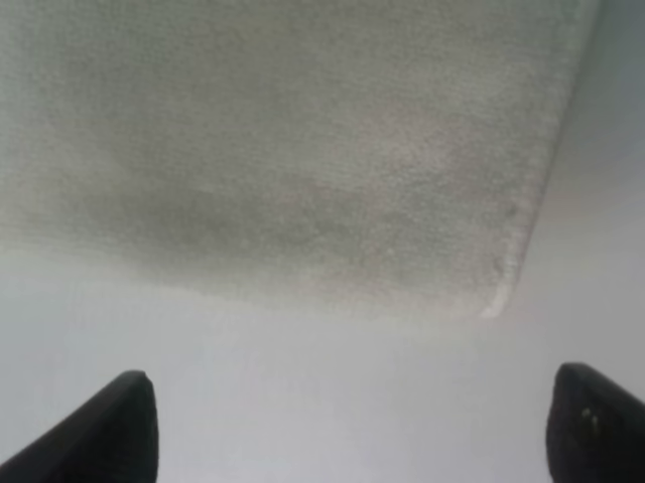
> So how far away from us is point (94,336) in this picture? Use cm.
15.7 centimeters, roughly.
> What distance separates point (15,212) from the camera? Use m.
Close to 0.148 meters.
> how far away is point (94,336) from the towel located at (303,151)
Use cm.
They're about 7.2 centimeters apart.
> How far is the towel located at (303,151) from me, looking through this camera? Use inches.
Roughly 5.6 inches from the viewpoint.
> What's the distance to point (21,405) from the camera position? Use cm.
Somewhere near 16.3 centimeters.
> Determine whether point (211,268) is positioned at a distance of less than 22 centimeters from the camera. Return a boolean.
True
